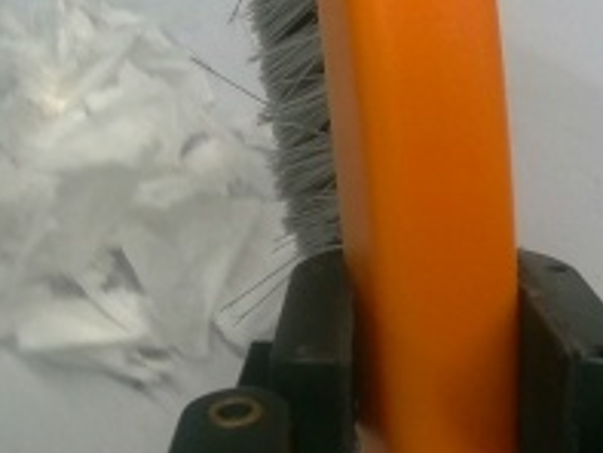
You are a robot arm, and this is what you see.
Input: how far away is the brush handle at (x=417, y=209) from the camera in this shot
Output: 8.4 cm.
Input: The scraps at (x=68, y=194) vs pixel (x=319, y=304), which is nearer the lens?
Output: That would be pixel (x=319, y=304).
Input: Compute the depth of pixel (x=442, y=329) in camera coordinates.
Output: Roughly 8.5 cm.
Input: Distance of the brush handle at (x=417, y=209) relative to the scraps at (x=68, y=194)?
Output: Roughly 17.6 cm.
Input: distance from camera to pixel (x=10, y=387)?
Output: Its depth is about 20.3 cm.
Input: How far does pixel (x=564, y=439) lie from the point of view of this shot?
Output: Its depth is about 7.1 cm.
